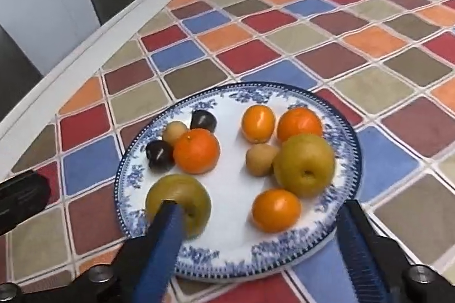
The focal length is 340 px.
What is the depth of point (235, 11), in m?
0.558
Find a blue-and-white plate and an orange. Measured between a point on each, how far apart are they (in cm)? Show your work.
Blue-and-white plate: at (231, 248), depth: about 23.3 cm
Orange: at (275, 208), depth: about 23.3 cm
Offset across the image: about 4.4 cm
Depth offset = 23.3 - 23.3 = 0.0 cm
Total distance = sqrt(offset across the image^2 + depth offset^2) = sqrt(4.4^2 + 0.0^2) = 4.4 cm
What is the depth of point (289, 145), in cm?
25.2
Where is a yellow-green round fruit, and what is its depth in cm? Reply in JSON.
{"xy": [185, 190], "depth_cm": 23.4}
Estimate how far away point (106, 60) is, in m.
0.500
